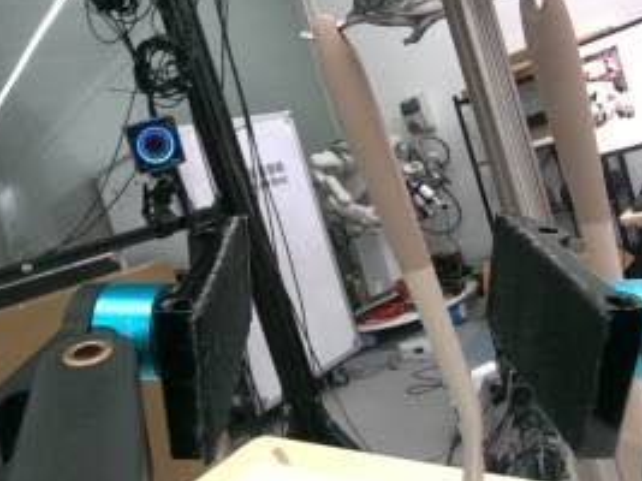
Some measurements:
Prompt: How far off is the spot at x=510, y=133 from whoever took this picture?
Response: Its depth is about 20.6 centimetres.

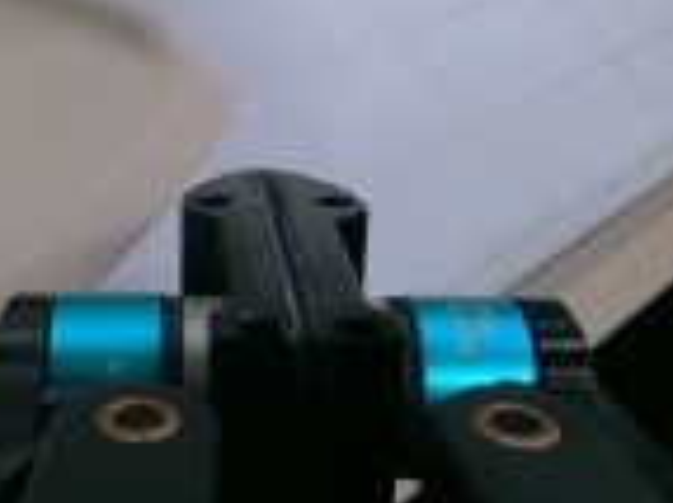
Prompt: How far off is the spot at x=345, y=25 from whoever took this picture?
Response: Its depth is about 20.0 centimetres.

